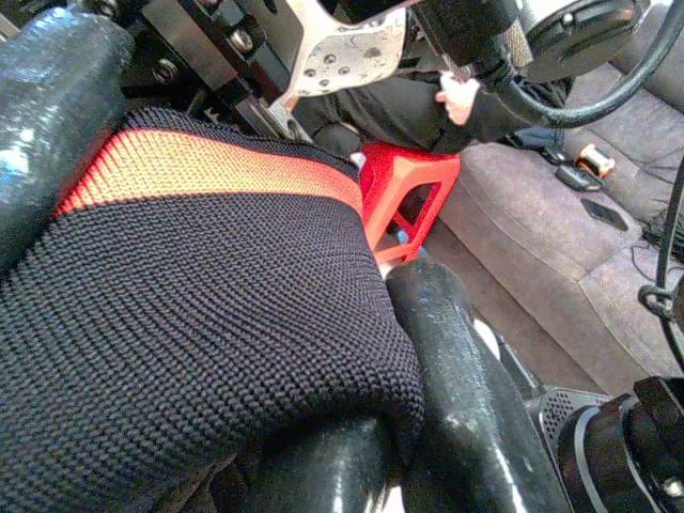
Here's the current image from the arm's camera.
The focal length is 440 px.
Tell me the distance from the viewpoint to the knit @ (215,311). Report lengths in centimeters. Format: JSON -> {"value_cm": 6}
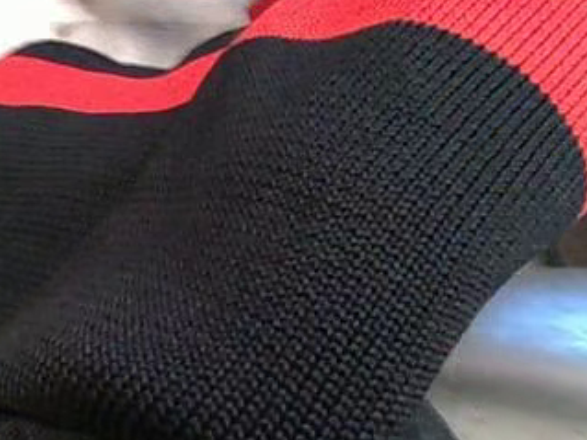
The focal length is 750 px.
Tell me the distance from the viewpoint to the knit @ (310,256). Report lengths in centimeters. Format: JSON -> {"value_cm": 6}
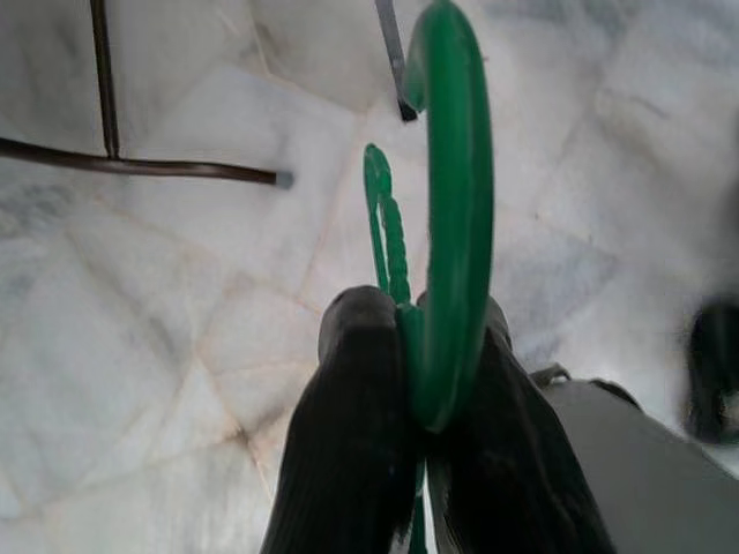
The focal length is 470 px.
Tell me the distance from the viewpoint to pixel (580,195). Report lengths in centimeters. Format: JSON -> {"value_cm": 62}
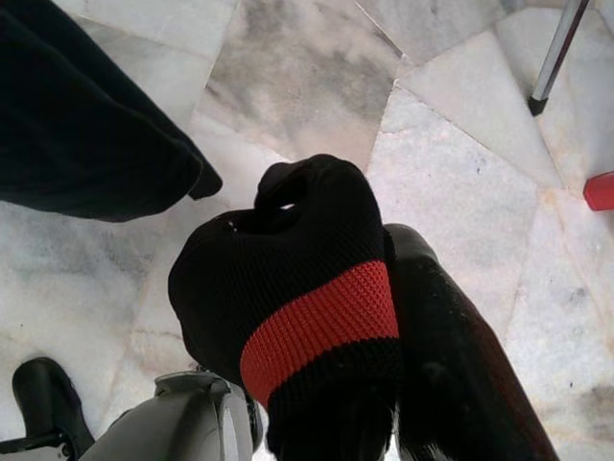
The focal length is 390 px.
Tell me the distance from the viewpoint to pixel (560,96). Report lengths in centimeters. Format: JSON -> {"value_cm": 71}
